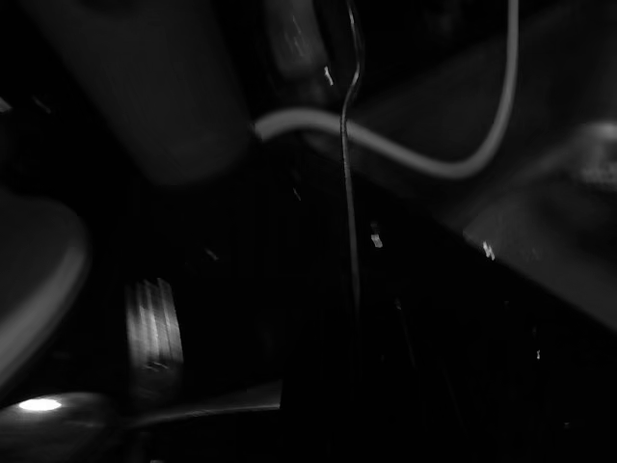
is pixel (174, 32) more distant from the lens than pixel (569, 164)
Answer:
No
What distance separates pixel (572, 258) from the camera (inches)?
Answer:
About 15.4 in.
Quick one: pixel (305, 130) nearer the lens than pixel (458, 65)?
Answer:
Yes
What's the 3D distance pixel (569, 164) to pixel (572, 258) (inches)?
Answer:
It's about 9.5 in.
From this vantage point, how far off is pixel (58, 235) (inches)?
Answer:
About 11.6 in from the camera.
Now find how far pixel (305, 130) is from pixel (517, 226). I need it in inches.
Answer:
roughly 10.0 in
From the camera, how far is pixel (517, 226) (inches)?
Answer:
Somewhere near 16.7 in.
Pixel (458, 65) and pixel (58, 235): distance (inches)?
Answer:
~17.0 in
